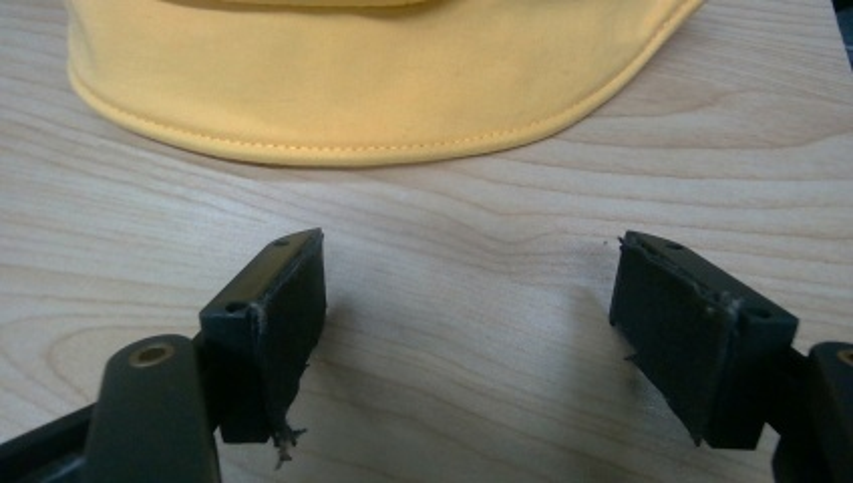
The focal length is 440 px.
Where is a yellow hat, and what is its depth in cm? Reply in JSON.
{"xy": [314, 83], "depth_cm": 12.2}
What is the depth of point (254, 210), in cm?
12.1
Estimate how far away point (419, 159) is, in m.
0.12
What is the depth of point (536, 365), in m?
0.10
